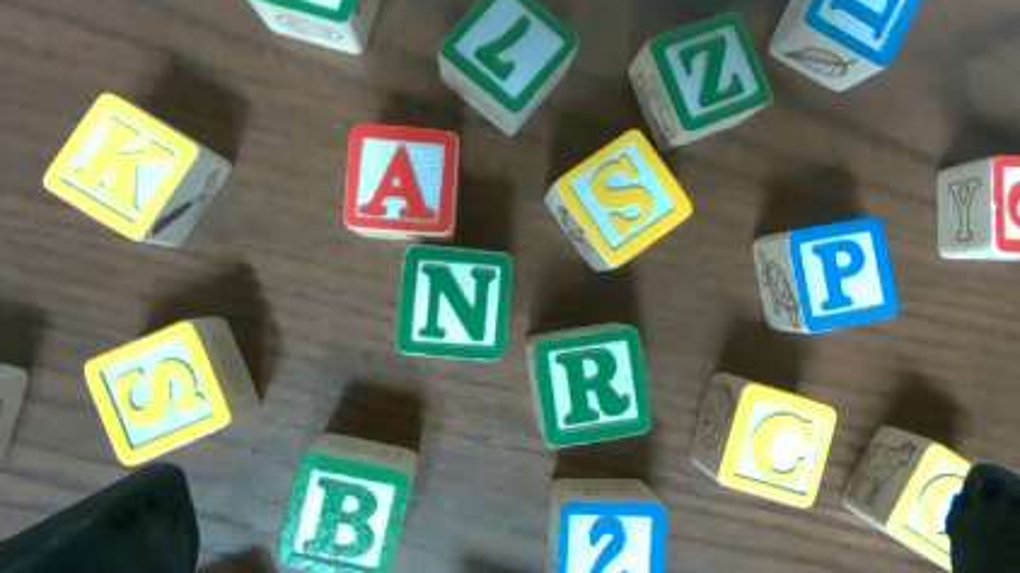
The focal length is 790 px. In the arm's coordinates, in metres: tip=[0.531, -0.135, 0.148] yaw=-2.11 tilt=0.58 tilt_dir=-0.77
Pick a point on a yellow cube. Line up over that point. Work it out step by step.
Yellow cube: pixel (617, 199)
Spot straight below the gripper: (489, 395)
Gap right in the image ≈ 0.033 m
Gap up in the image ≈ 0.058 m
Image right, in the arm's axes = (cos(yaw), sin(yaw)) = (cos(-2.11), sin(-2.11)) = (-0.513, -0.858)
Image up, in the arm's axes = (-sin(yaw), cos(yaw)) = (0.858, -0.513)
Move = gap right · image right + gap up · image up = 0.033 · (-0.513, -0.858) + 0.058 · (0.858, -0.513) = (0.033, -0.058) m
New position = tip + move = (0.531, -0.135) + (0.033, -0.058) = (0.564, -0.193) m
Distance to move = √(0.033² + (-0.058)²) = 0.067 m
Lined up already (within 0.02 m)? 0.067 ≥ 0.02, so no
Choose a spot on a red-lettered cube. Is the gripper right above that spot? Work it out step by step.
Red-lettered cube: pixel (402, 160)
Spot straight below the gripper: (489, 395)
Gap right in the image ≈ -0.027 m
Gap up in the image ≈ 0.067 m
Image right, in the arm's axes = (cos(yaw), sin(yaw)) = (cos(-2.11), sin(-2.11)) = (-0.513, -0.858)
Image up, in the arm's axes = (-sin(yaw), cos(yaw)) = (0.858, -0.513)
Move = gap right · image right + gap up · image up = -0.027 · (-0.513, -0.858) + 0.067 · (0.858, -0.513) = (0.071, -0.011) m
New position = tip + move = (0.531, -0.135) + (0.071, -0.011) = (0.602, -0.146) m
Distance to move = √(0.071² + (-0.011)²) = 0.072 m
Lined up (within 0.02 m)? 0.072 ≥ 0.02, so no
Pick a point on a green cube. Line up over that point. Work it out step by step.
Green cube: pixel (508, 49)
Spot straight below the gripper: (489, 395)
Gap right in the image ≈ 0.001 m
Gap up in the image ≈ 0.100 m
Image right, in the arm's axes = (cos(yaw), sin(yaw)) = (cos(-2.11), sin(-2.11)) = (-0.513, -0.858)
Image up, in the arm's axes = (-sin(yaw), cos(yaw)) = (0.858, -0.513)
Move = gap right · image right + gap up · image up = 0.001 · (-0.513, -0.858) + 0.100 · (0.858, -0.513) = (0.085, -0.052) m
New position = tip + move = (0.531, -0.135) + (0.085, -0.052) = (0.616, -0.187) m
Distance to move = √(0.085² + (-0.052)²) = 0.100 m
Lined up already (within 0.02 m)? 0.100 ≥ 0.02, so no
